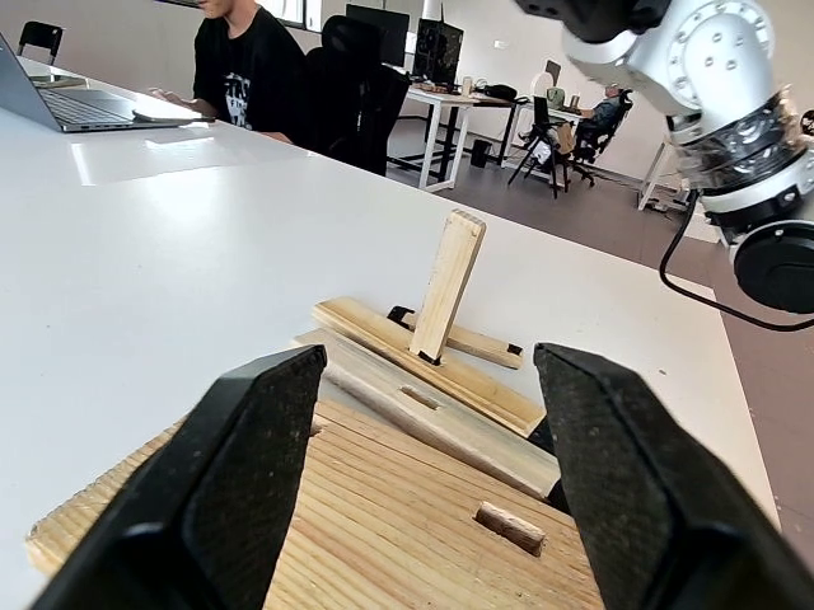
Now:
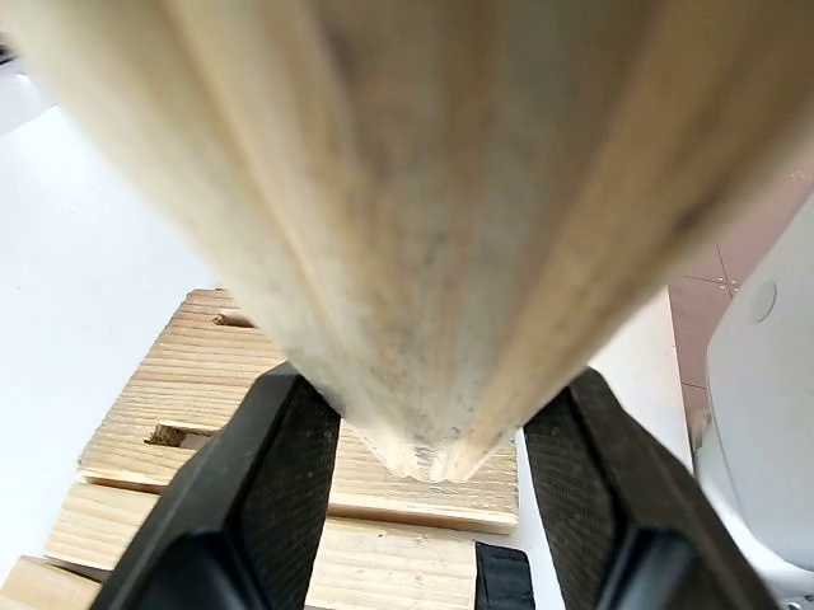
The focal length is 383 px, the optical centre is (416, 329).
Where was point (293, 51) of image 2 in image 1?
out of view
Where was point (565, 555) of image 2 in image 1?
on the gripper
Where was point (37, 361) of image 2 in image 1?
[19, 420]
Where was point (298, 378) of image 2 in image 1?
on the gripper
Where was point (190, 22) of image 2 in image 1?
out of view
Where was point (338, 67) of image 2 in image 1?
out of view
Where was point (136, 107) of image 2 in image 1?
out of view
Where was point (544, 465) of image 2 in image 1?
on the gripper
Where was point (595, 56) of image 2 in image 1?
out of view
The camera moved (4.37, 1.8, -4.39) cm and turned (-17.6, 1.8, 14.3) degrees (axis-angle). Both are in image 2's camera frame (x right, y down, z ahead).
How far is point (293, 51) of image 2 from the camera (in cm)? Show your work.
Same point in image 1: out of view, so can't triangulate
Depth ≈ 3.5 cm
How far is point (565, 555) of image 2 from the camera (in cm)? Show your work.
Same point in image 1: it moves with the camera, so can't triangulate
Depth ≈ 6.9 cm
